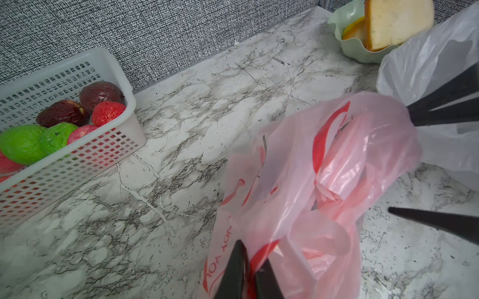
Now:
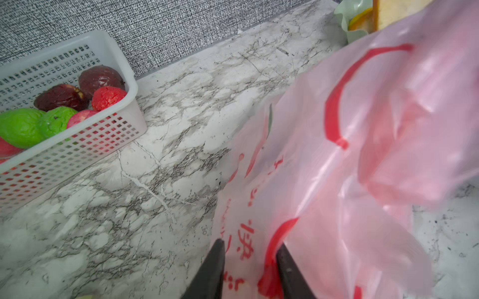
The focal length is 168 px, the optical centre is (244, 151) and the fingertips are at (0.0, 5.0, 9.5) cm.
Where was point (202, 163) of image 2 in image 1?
[200, 174]
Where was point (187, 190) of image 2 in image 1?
[185, 202]
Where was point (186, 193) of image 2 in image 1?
[185, 205]
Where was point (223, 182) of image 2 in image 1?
[221, 193]
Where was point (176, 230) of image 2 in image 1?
[174, 243]
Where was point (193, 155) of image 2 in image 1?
[192, 166]
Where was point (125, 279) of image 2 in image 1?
[123, 295]
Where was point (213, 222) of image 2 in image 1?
[212, 235]
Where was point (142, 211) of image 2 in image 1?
[141, 225]
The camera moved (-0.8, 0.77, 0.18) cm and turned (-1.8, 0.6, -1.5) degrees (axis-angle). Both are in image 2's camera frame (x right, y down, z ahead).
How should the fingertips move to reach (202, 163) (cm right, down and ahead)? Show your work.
Same point in image 1: (200, 174)
Lens distortion: small
With the camera's turn undone = (200, 174) rotated by (1.8, -0.6, 1.5) degrees = (198, 168)
Shift in y = 168 - 163 = 5 px, too small to triangulate
Depth by eye ~ 31.6 cm
Right of the camera ~ -8.0 cm
Down from the camera ~ 2.0 cm
Offset = (right, down, depth) - fingertips = (-8.0, 2.0, 31.6) - (0.0, 5.0, 9.5) = (-8.0, -3.0, 22.1) cm
Between the fingers? no
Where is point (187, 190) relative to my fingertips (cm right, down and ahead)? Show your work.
Same point in image 1: (185, 202)
Lens distortion: small
With the camera's turn undone = (185, 202) rotated by (1.8, -0.6, 1.5) degrees = (182, 195)
Shift in x = 182 - 187 = -5 px, too small to triangulate
Depth by eye ~ 29.5 cm
Right of the camera ~ -10.1 cm
Down from the camera ~ 6.4 cm
Offset = (right, down, depth) - fingertips = (-10.1, 6.4, 29.5) - (0.0, 5.0, 9.5) = (-10.1, 1.4, 20.0) cm
Between the fingers? no
